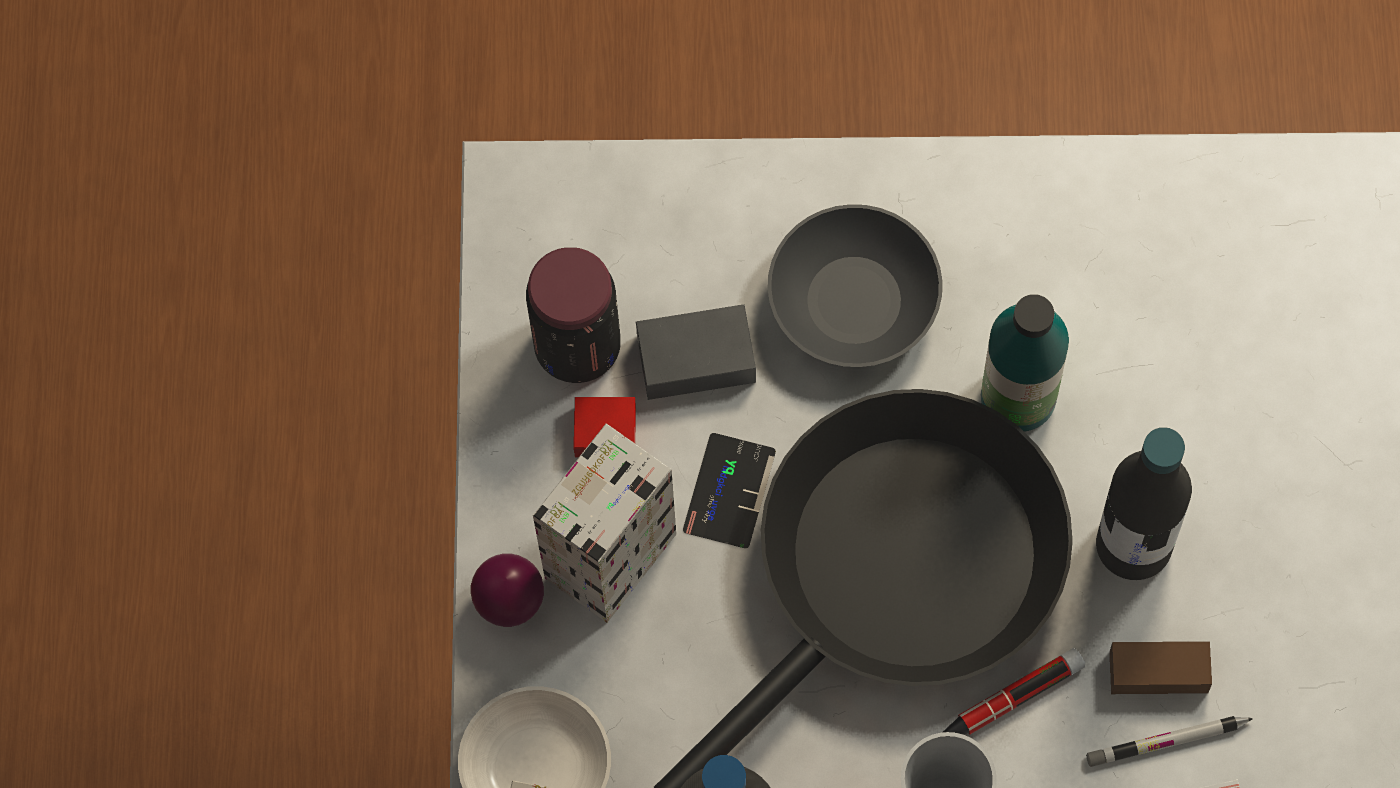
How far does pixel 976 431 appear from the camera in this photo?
2.916 meters

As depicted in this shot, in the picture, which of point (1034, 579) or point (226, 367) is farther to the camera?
point (226, 367)

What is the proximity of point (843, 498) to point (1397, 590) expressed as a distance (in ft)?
1.430

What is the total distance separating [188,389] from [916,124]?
82.3 centimetres

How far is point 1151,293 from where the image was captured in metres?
2.978

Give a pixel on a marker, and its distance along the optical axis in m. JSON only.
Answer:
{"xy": [1017, 693], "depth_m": 2.850}

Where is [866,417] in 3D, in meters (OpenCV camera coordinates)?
(0.130, 0.018, 2.914)

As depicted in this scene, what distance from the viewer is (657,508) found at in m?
2.804

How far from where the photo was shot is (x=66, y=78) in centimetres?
402.3

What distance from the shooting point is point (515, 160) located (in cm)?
302.7

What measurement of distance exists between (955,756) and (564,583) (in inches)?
13.02

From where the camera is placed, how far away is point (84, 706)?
3.784 meters

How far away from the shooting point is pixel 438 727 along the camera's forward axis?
3771mm

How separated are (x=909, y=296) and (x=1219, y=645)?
37.1 centimetres

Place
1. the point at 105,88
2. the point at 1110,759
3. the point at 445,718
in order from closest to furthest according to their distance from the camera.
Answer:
1. the point at 1110,759
2. the point at 445,718
3. the point at 105,88

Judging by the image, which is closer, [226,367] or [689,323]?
[689,323]

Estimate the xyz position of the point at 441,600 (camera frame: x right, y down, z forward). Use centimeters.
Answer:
(-26.5, 21.2, 381.6)

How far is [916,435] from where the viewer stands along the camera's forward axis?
9.623ft

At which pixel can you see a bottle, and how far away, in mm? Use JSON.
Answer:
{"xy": [1145, 508], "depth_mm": 2753}
